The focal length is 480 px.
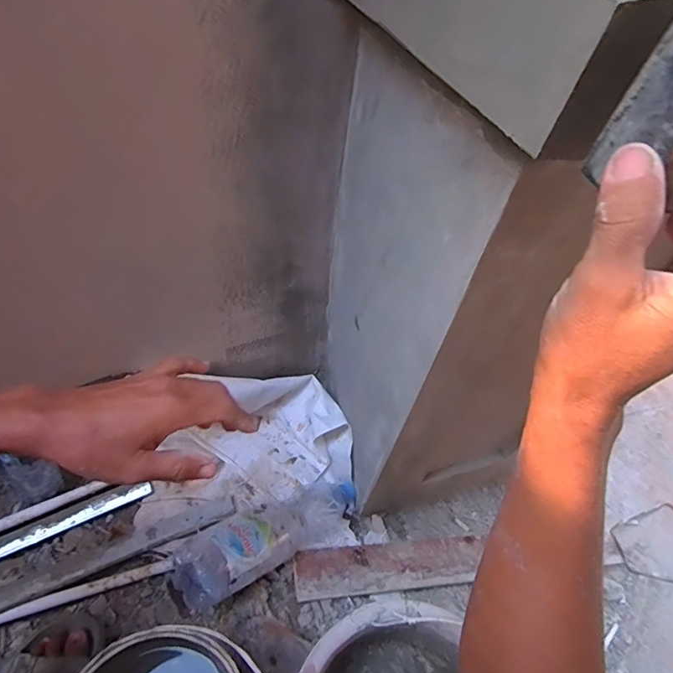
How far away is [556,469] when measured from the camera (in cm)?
24.1

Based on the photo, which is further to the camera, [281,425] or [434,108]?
[281,425]

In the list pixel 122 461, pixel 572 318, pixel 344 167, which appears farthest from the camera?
pixel 344 167

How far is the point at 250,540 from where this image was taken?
613 millimetres

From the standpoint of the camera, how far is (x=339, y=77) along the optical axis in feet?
1.589

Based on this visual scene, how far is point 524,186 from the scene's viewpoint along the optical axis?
30.8 centimetres

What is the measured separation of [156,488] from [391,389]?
43.6 centimetres

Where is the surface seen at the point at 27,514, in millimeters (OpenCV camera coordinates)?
(-459, 264, 693)

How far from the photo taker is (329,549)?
2.326 feet

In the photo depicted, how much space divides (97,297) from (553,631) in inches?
30.79

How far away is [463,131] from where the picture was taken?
0.343 m

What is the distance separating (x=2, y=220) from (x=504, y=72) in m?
0.637

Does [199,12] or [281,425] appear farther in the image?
[281,425]

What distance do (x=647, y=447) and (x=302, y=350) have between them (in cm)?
75.3

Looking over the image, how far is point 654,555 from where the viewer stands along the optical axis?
0.846 meters

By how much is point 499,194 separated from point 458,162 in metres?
0.056

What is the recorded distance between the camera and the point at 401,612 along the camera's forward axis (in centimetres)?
53.0

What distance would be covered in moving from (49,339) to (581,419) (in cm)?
80.4

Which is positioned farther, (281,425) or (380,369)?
(281,425)

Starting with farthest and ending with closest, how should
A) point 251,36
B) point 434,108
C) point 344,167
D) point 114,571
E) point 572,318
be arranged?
point 114,571 > point 344,167 > point 251,36 > point 434,108 > point 572,318

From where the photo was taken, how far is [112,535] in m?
0.686

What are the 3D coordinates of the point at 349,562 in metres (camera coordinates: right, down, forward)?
(0.019, 0.339, 0.704)

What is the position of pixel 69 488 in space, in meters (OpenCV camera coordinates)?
(-0.416, 0.237, 0.731)
